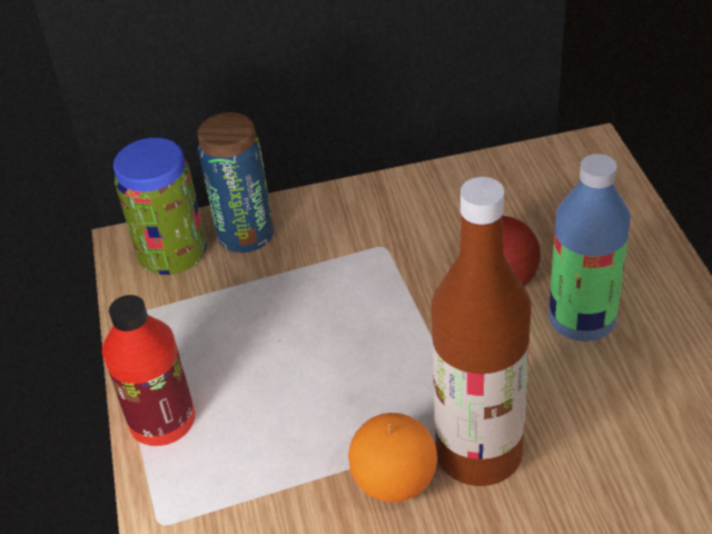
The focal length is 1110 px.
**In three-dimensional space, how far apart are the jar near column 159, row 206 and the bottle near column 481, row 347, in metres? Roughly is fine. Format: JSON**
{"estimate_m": 0.41}

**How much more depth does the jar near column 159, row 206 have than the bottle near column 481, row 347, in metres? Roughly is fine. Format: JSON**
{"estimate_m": 0.26}

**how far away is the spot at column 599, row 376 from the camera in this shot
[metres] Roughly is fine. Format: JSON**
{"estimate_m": 1.02}

